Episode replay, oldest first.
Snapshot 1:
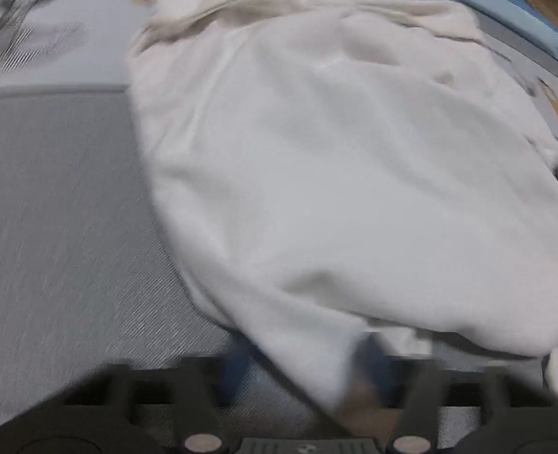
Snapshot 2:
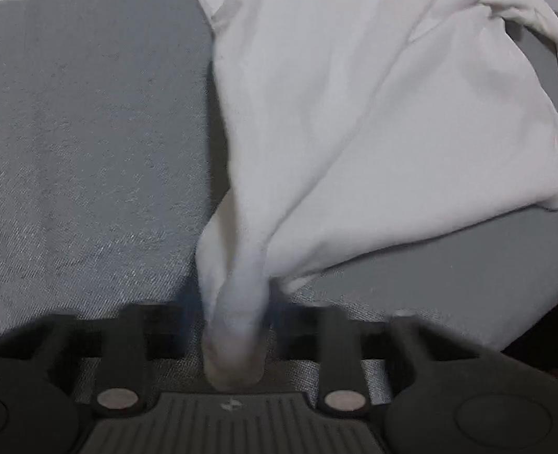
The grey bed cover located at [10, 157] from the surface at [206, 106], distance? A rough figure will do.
118 mm
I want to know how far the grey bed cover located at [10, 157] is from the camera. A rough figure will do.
172 mm
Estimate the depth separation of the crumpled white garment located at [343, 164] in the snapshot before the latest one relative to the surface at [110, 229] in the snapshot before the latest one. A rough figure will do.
43 mm
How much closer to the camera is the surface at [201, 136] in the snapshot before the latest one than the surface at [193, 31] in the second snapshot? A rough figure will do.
44 mm
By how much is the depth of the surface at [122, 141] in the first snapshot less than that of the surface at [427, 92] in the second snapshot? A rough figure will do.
77 mm
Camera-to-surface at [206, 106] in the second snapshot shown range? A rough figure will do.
217 mm
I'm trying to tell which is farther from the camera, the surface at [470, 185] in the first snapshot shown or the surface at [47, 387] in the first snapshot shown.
The surface at [470, 185] in the first snapshot shown
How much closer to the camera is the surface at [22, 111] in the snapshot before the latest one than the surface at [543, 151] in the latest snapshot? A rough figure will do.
126 mm
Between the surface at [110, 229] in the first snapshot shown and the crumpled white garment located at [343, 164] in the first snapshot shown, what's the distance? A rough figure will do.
135 mm
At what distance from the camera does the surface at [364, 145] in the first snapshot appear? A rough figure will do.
221 mm
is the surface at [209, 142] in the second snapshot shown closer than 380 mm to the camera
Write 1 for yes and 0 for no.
1
